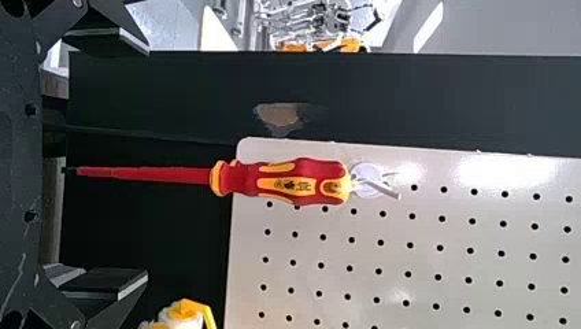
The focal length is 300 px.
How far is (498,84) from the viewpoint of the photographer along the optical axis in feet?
1.091

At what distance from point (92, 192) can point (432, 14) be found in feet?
11.282

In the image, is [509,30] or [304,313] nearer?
[304,313]

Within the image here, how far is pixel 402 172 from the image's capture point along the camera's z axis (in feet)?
0.975

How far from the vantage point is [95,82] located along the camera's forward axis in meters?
0.375

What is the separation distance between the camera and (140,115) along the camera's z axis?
0.367 meters

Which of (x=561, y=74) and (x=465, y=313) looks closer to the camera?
(x=465, y=313)

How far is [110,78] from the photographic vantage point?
373mm

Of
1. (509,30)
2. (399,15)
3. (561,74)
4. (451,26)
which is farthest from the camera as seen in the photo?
(399,15)

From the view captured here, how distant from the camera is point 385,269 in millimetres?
296

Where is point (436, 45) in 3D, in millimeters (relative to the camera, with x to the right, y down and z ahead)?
(1424, -1152, 2881)

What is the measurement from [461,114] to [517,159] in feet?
0.247

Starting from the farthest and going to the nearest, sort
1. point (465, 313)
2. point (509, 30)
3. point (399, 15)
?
1. point (399, 15)
2. point (509, 30)
3. point (465, 313)

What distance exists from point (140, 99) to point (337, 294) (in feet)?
1.063

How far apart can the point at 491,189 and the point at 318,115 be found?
0.636 ft

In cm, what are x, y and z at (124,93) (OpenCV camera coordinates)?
(-21.0, -8.8, 37.1)

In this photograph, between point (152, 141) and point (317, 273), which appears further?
point (152, 141)

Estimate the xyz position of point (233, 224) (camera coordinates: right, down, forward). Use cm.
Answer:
(-6.0, 6.3, 30.9)

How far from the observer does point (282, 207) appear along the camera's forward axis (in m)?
0.306

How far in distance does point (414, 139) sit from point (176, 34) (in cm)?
207.5

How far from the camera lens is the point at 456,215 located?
0.959ft

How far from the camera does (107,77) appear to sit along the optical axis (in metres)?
0.374

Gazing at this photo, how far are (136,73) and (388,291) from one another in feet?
1.268
